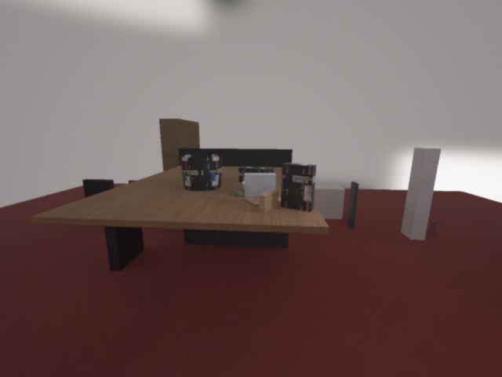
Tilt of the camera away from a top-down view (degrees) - 77°
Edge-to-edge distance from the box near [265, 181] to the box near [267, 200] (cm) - 14.9 cm
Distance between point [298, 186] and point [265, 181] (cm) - 26.1 cm
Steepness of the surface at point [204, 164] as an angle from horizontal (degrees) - 87°
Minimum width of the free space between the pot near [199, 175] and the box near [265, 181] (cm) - 20.7 cm
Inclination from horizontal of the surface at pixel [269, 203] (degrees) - 90°
